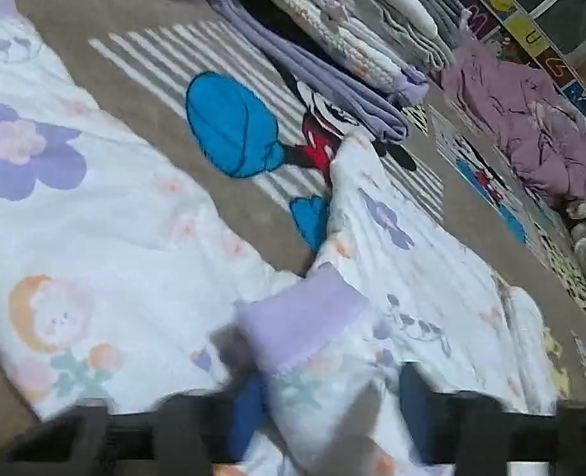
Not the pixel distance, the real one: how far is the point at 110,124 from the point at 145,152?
approx. 2.1 centimeters
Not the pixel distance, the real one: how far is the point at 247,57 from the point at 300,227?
approx. 22.1 centimeters
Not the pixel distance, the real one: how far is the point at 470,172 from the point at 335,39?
approx. 41.4 centimeters
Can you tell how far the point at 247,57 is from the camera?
approx. 41.9 centimeters
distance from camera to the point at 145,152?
approx. 18.7 centimeters
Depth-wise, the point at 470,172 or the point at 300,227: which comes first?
the point at 300,227
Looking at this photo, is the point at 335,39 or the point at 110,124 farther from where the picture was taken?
the point at 335,39
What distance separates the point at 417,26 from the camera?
approx. 46.9 centimeters
